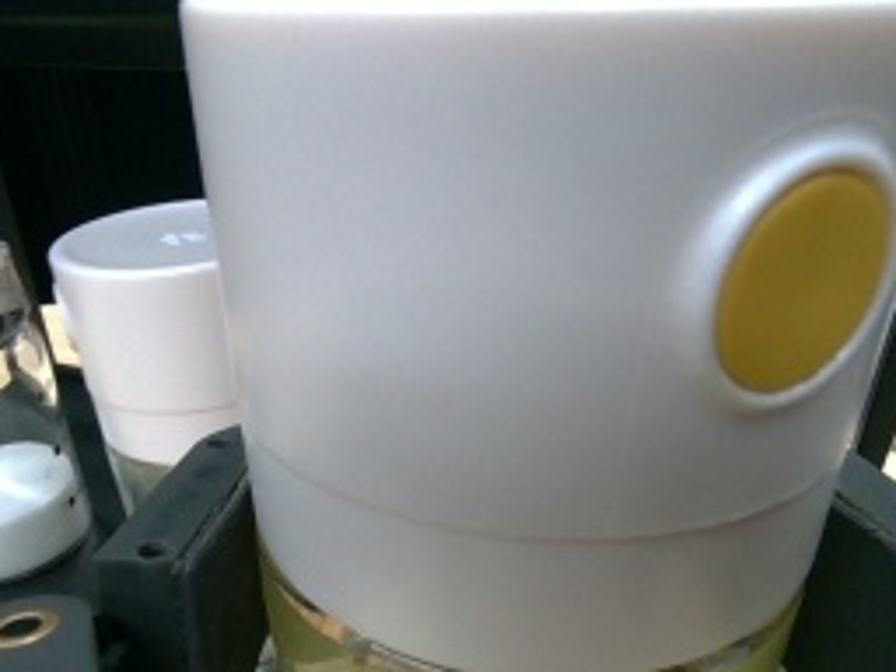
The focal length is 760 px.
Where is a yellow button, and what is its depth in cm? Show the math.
Pixel: (799, 288)
Edge pixels: (750, 386), (856, 173)
Size in the image = √((856 − 750)² + (386 − 173)²) = 238 px
True size ≈ 1.1 cm
Distance = focal length × true size / size in the image = 760 × 1.1 / 238 = 3.5 cm
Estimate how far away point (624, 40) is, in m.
0.033
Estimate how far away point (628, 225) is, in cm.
3.6
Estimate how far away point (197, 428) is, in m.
0.177
